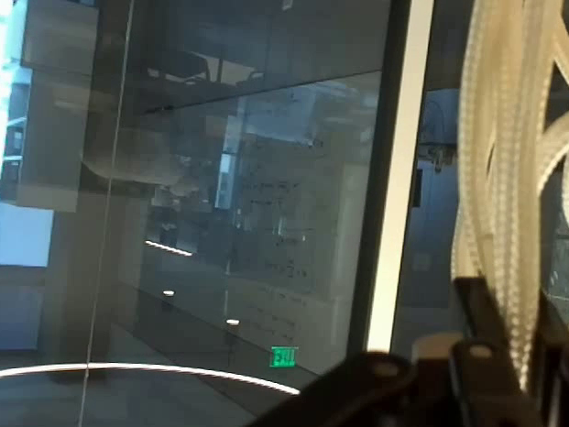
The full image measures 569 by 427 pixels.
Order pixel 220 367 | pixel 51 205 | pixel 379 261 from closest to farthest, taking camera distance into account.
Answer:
pixel 379 261
pixel 220 367
pixel 51 205

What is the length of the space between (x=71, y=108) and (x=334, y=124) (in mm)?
1908

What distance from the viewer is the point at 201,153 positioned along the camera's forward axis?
13.040 ft

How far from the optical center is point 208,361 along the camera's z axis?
3981 millimetres

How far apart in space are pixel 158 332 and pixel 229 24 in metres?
1.92

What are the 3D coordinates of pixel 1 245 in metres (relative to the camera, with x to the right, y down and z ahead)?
(-1.677, 0.194, 4.310)

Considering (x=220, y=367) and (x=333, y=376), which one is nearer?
(x=333, y=376)

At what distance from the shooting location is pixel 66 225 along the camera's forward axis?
4.39 meters

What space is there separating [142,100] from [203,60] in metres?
0.53

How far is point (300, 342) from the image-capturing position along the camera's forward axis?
3.36 m

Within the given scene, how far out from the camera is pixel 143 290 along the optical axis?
4429 mm

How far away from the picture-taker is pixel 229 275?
3.80m

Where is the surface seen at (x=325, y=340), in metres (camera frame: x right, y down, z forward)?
(0.200, 0.610, 3.217)

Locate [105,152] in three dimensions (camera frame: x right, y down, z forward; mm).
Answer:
(-1088, -374, 4366)

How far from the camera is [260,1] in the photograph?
3.61 metres

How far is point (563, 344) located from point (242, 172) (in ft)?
11.81

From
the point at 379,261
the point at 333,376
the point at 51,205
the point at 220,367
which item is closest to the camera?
the point at 333,376

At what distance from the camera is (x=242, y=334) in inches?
146.82

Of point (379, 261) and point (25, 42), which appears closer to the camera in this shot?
point (379, 261)

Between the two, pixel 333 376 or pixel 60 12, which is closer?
pixel 333 376

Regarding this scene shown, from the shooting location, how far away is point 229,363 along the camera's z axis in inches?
151.06

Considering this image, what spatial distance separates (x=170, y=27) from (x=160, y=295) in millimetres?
1632

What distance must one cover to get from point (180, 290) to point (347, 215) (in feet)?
4.85
